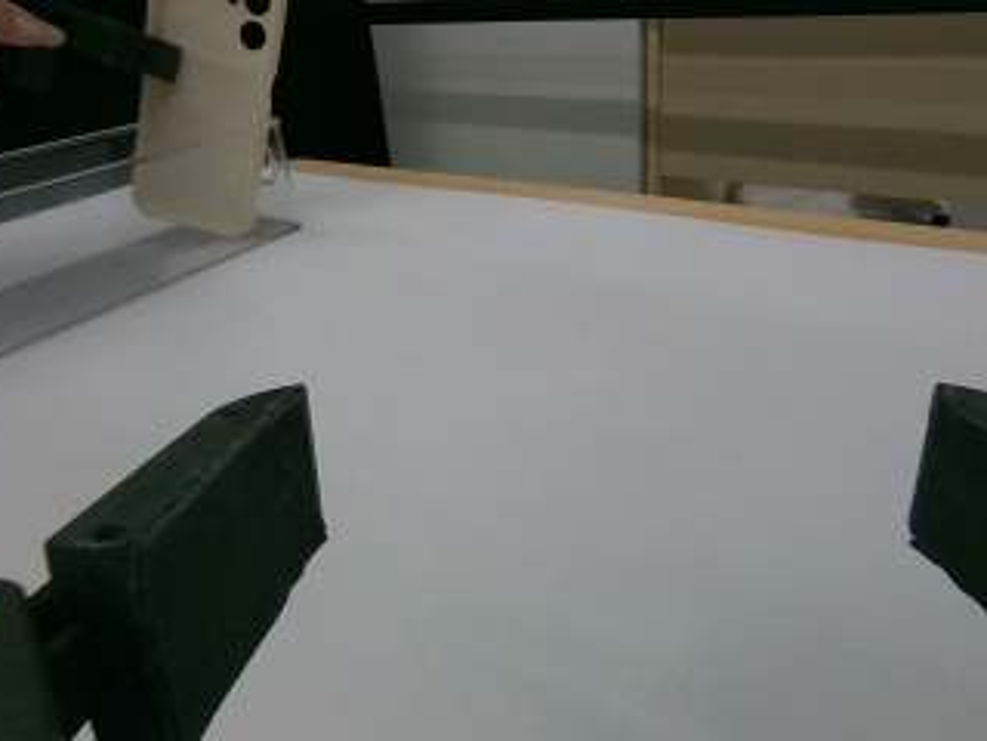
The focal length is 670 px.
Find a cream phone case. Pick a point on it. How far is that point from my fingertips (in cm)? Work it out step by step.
Where the fingertips would meet: pixel (610, 409), depth ≈ 11.2 cm
Cream phone case: pixel (205, 115), depth ≈ 43.0 cm
Ahead = object depth − fingertip depth = 43.0 − 11.2 = 31.8 cm
Right of the fingertips ≈ -23.6 cm
Down from the fingertips ≈ -17.0 cm
Distance = √(ahead² + right² + down²) = √(31.8² + (-23.6)² + (-17.0)²) = 43.1 cm
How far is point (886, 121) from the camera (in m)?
1.271
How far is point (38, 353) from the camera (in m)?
0.331
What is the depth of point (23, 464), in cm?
25.5
